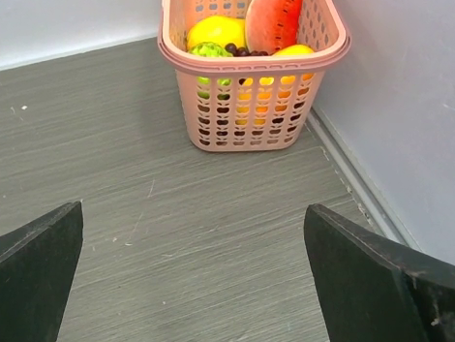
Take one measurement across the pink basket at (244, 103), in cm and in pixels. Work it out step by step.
True size ≈ 19.4 cm
Edges: (159, 45), (348, 37)
Size in pixels = √((348 − 159)² + (45 − 37)²) = 189 px
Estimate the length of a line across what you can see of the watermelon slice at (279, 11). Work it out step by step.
True size ≈ 7.3 cm
Edges: (249, 7), (299, 15)
Size in pixels = √((299 − 249)² + (15 − 7)²) = 51 px
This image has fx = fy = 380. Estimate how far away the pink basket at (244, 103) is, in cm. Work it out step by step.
Distance from the camera = focal length × true size / size in pixels = 380 × 19.4 / 189 = 39.0 cm
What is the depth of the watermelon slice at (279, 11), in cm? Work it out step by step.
Distance from the camera = focal length × true size / size in pixels = 380 × 7.3 / 51 = 54.4 cm
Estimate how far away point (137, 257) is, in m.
0.43
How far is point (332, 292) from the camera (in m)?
0.12
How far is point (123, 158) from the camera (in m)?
0.52
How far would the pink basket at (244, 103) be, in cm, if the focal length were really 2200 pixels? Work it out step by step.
Distance from the camera = focal length × true size / size in pixels = 2200 × 19.4 / 189 = 225.8 cm
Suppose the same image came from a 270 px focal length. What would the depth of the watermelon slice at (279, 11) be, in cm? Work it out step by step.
Distance from the camera = focal length × true size / size in pixels = 270 × 7.3 / 51 = 38.6 cm
